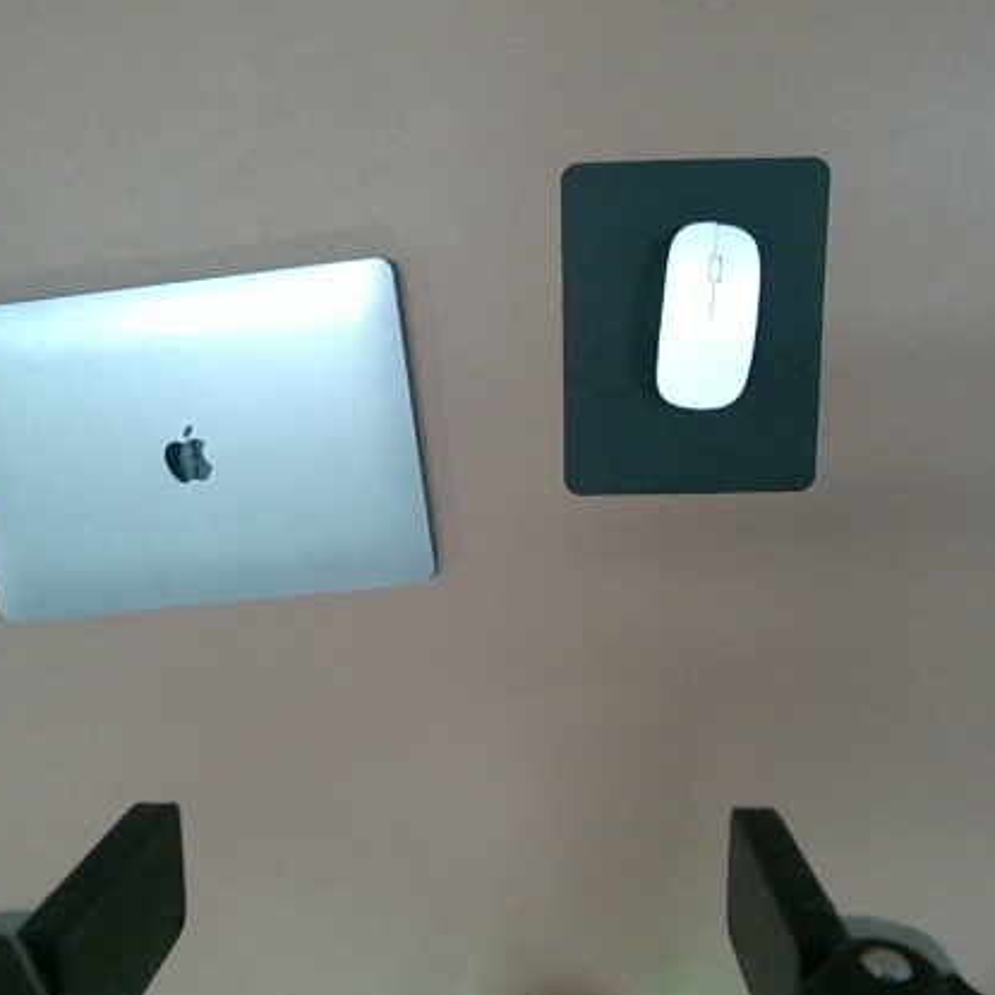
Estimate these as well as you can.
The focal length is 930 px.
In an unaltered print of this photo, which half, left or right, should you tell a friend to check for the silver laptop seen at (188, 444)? left
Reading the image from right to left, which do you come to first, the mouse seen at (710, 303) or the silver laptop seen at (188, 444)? the mouse
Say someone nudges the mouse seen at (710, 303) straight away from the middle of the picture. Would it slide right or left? right
